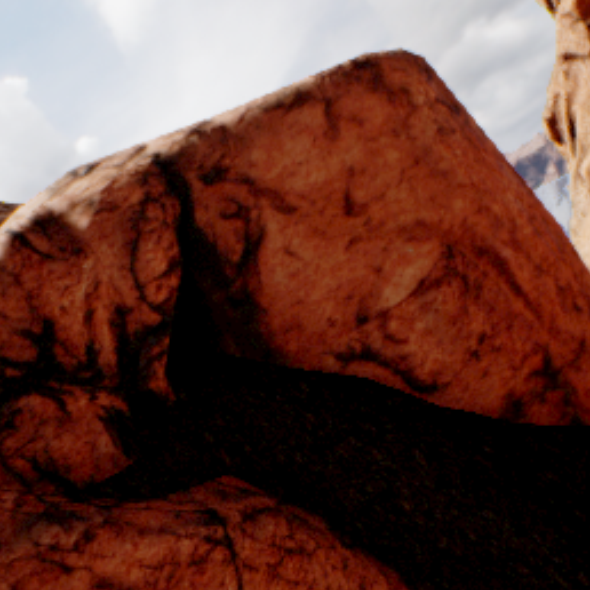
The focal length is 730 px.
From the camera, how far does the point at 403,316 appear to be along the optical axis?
22.3 feet

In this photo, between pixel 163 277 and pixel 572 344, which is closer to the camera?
pixel 163 277

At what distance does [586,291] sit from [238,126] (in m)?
3.95

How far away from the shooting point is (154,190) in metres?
6.92

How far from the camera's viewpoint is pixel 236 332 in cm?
676

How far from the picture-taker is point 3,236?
6.38 m

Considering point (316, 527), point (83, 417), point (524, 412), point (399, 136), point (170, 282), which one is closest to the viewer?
point (316, 527)

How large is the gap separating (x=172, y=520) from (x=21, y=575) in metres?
1.05

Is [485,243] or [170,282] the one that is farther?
[485,243]

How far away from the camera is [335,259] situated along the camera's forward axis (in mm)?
6970

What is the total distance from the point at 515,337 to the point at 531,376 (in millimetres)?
413

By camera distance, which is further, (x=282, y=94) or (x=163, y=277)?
(x=282, y=94)

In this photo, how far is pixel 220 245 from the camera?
23.0 ft

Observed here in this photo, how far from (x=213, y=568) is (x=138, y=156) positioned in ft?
14.3

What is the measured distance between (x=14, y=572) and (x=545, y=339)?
201 inches

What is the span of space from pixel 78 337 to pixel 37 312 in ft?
1.24

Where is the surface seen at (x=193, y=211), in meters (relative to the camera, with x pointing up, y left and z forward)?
(0.72, 0.94, 7.04)

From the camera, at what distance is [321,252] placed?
22.9 feet

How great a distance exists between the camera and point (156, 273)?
6.49 meters

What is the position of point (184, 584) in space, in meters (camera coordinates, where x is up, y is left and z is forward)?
(-1.94, 0.75, 4.65)

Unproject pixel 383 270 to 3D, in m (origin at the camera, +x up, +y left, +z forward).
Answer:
(0.18, -0.82, 6.94)

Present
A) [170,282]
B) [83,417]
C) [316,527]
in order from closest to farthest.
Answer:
[316,527] → [83,417] → [170,282]

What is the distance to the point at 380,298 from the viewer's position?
686cm
